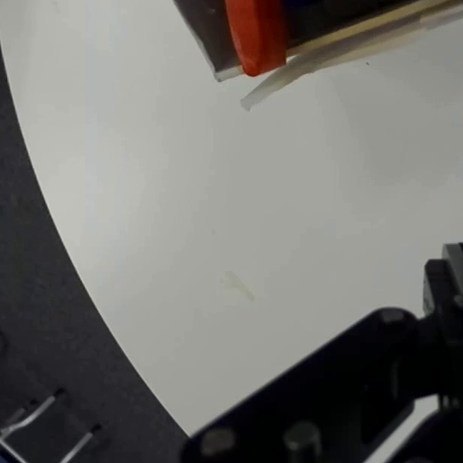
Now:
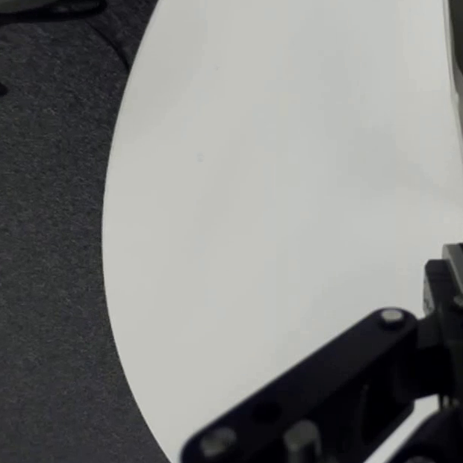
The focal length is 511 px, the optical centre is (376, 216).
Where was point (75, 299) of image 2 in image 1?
hidden
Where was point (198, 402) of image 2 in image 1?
[127, 288]
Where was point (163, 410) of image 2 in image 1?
[105, 296]
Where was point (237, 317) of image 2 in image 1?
[131, 190]
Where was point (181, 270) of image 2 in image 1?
[76, 137]
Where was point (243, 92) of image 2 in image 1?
out of view
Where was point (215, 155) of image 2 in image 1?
[66, 2]
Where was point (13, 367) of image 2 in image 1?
hidden
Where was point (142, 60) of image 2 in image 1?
out of view
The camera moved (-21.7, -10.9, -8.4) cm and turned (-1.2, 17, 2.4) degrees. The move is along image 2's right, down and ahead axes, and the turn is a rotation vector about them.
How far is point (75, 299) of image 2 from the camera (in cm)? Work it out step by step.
Match in image 1: hidden, so can't triangulate
Depth by eye ≈ 148.6 cm
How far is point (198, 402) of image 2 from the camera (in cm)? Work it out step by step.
Match in image 1: (127, 288)
Lens distortion: small
With the camera's turn undone = (127, 288) rotated by (1.2, -17, -2.4) degrees = (-95, 308)
Shift in x = -95 − 198 = -293 px
Pixels from centre = -95 − 376 = -471 px
Depth = (focal length × move right − pixels from centre × move ahead) / shift = (511 × (-21.7) − (-471) × (-8.4)) / (-293) = (-11088.7 − 3956.4) / (-293) = -15045.1 / (-293) = 51.3 cm
